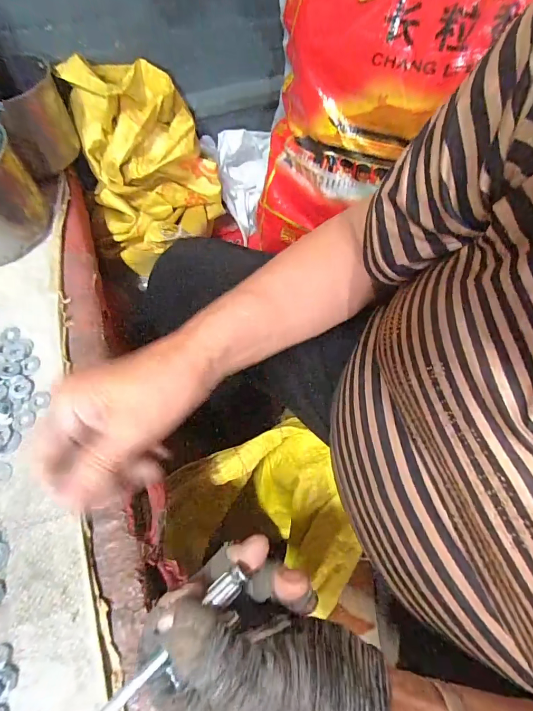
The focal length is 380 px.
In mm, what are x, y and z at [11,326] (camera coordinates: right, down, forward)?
(-250, -29, 375)

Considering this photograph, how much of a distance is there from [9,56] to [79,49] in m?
0.082

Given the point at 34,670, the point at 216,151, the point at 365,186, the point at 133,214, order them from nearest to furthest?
1. the point at 34,670
2. the point at 365,186
3. the point at 133,214
4. the point at 216,151

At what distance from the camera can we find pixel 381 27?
365 mm

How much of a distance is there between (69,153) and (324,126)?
1.061 ft

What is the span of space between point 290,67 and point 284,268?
1.024 feet

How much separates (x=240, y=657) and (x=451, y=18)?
495mm

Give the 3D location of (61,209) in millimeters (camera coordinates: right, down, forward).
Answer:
(-239, -172, 441)

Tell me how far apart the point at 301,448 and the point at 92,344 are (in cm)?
26.8

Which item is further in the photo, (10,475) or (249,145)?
(249,145)

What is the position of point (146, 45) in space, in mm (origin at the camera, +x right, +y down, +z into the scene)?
(-162, -421, 502)

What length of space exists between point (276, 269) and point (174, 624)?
0.248 meters

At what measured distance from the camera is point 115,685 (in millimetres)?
246

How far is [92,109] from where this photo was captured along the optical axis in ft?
1.543

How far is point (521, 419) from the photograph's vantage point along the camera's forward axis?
0.610 feet

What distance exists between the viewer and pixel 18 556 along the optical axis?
28.0cm

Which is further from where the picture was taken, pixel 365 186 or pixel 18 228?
pixel 365 186

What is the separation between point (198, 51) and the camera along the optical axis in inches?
21.36

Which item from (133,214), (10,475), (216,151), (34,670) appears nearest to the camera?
(34,670)

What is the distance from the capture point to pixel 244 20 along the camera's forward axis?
526 millimetres

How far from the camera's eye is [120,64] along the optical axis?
1.631ft

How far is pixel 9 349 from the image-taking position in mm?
358

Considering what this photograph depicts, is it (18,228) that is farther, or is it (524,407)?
(18,228)
